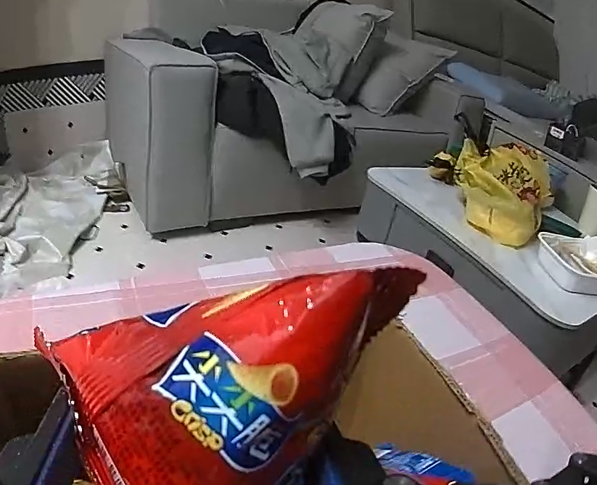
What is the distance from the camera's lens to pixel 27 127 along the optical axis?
75.01 inches

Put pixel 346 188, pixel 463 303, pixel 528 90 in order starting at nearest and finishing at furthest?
pixel 463 303 → pixel 346 188 → pixel 528 90

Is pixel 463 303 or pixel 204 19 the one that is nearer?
pixel 463 303

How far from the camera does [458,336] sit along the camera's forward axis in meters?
0.505

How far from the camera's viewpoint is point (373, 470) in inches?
3.33

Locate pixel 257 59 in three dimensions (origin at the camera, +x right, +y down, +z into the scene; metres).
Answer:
(-0.135, -0.752, 1.729)

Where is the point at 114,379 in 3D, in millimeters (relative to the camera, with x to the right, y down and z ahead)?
(-38, 29, 86)

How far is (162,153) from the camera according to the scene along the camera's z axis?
1.151 m

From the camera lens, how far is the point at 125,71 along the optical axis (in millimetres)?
1413

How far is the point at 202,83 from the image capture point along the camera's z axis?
112.8cm

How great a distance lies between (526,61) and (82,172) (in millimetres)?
3822

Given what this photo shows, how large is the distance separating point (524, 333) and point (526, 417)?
533mm

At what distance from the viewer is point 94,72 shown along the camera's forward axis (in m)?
1.957

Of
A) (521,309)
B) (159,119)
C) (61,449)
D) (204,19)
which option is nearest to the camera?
(61,449)

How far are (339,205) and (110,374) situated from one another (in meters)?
1.621

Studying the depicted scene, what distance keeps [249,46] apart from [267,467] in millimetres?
1924

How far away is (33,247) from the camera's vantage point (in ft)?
3.834

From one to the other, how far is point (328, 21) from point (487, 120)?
0.999 m

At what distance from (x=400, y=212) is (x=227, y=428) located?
1.205m

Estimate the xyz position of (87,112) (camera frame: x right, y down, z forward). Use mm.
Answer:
(-1033, -686, 2026)

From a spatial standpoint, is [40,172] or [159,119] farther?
[40,172]

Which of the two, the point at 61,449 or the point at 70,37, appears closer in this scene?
the point at 61,449

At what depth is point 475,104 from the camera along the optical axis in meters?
2.248
